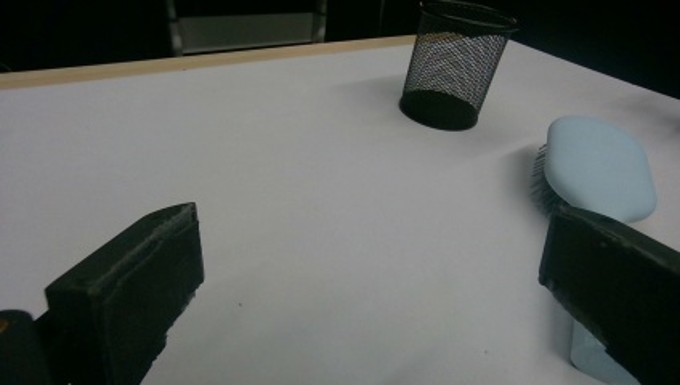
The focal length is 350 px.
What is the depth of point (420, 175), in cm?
27.8
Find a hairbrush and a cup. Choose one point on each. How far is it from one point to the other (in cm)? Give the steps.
Hairbrush: at (599, 167), depth ~ 24.5 cm
Cup: at (457, 64), depth ~ 30.2 cm
Offset in the image plane ~ 12.4 cm
Depth offset = 30.2 - 24.5 = 5.7 cm
Total distance = sqrt(offset in the image plane**2 + depth offset**2) = sqrt(12.4**2 + 5.7**2) = 13.6 cm
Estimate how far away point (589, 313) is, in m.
0.07
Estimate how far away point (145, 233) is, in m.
0.07
